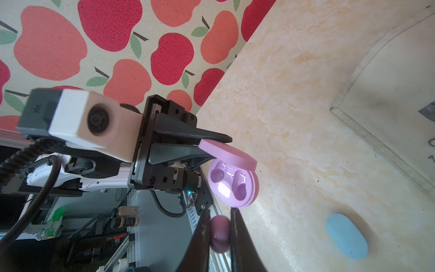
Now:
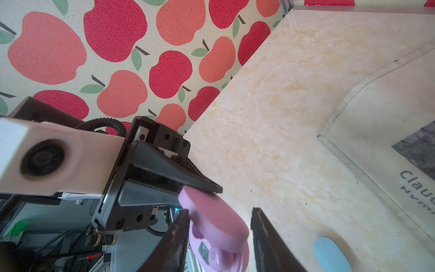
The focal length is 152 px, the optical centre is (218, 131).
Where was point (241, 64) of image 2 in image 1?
[245, 39]
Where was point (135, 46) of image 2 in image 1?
[133, 32]
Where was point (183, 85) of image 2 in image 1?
[186, 69]
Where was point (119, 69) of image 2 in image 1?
[120, 59]
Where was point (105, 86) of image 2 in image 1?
[109, 77]
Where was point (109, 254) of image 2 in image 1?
[133, 234]
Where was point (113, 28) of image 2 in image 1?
[109, 15]
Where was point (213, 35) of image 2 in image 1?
[212, 10]
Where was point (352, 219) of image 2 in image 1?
[369, 194]
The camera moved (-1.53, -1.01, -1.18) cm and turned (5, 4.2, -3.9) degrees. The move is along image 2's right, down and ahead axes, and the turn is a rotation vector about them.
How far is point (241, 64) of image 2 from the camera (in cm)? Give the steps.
In image 1: (245, 39)
Lens distortion: small, but non-square pixels can throw off triangulation
Depth by eye: about 70.7 cm
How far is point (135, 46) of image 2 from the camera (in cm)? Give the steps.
In image 1: (133, 32)
Lens distortion: small, but non-square pixels can throw off triangulation
Depth by eye: about 50.0 cm
